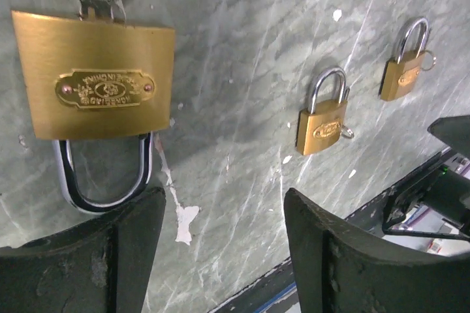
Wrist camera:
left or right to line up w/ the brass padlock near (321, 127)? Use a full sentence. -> Compared with the jaws, the brass padlock near (321, 127) is off to the right.
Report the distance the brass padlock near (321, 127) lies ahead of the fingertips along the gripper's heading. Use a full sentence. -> Only counting the approach direction, the brass padlock near (321, 127) is forward of the fingertip plane by 5.2 centimetres.
